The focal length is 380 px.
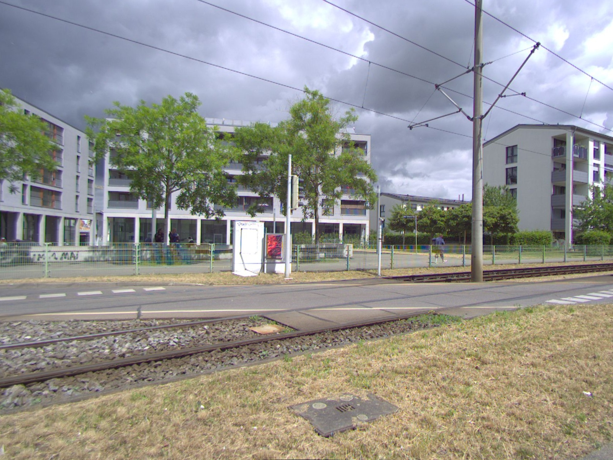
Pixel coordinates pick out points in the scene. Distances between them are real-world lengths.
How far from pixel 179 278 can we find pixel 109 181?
4501cm

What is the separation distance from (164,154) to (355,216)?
3952 centimetres

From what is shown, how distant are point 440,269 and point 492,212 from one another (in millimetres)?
18695

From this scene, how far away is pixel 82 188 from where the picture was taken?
56.8 metres

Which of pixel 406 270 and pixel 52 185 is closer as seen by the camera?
pixel 406 270

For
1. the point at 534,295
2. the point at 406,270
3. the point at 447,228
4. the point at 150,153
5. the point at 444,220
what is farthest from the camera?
the point at 447,228

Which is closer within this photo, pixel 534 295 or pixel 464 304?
pixel 464 304

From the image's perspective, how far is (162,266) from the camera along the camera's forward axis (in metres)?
14.4

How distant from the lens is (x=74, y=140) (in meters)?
54.4

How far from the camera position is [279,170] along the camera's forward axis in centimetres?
1773

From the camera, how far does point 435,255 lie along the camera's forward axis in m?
19.3

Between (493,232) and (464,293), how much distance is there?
33.2m

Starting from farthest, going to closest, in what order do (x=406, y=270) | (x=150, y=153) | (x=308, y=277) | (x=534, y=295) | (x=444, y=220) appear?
(x=444, y=220) > (x=406, y=270) > (x=150, y=153) > (x=308, y=277) > (x=534, y=295)

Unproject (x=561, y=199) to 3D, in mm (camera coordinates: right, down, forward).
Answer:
(29673, -3414, 43798)

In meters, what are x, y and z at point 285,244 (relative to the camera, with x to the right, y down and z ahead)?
(-0.72, 0.50, 13.00)

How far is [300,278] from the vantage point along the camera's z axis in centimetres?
1162

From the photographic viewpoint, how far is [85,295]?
813cm

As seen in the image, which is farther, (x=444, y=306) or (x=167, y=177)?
(x=167, y=177)

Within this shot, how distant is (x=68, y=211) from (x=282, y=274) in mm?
52099

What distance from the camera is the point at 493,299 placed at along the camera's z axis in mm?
8195

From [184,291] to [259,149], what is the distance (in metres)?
12.8

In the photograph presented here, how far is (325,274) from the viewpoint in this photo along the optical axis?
46.9 feet

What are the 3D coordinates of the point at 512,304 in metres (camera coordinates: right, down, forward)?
(4.14, 1.43, 7.56)
